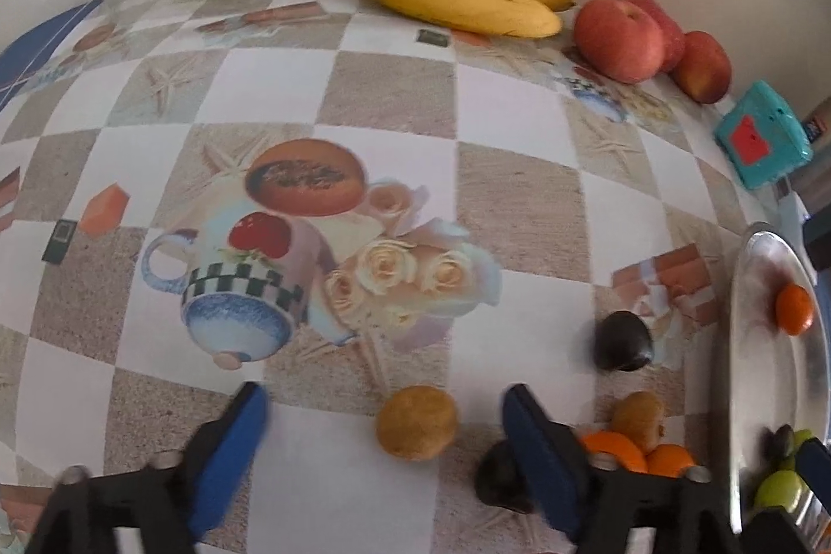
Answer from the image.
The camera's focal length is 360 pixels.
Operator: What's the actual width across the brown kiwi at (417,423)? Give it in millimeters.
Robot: Approx. 26 mm
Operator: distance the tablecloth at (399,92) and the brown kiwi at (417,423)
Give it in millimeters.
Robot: Approx. 154 mm
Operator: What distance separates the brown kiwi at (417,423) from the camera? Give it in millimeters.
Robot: Approx. 102 mm
